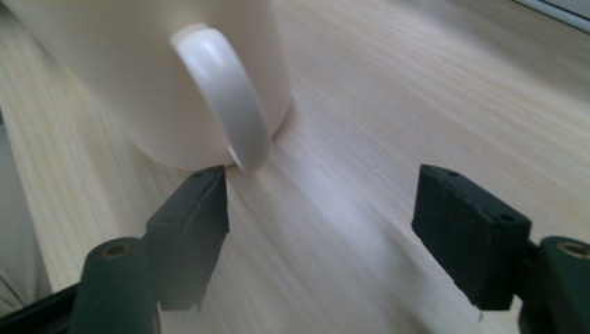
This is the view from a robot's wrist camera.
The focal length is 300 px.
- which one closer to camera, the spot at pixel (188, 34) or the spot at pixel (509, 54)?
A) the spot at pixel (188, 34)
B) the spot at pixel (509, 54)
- A
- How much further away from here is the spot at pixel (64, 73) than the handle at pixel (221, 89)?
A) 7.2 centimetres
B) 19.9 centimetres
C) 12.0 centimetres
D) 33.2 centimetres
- C
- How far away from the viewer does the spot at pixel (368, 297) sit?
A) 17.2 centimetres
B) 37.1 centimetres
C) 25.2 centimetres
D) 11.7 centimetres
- D
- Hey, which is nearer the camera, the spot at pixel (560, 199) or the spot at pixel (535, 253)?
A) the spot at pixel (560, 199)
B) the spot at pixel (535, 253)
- B
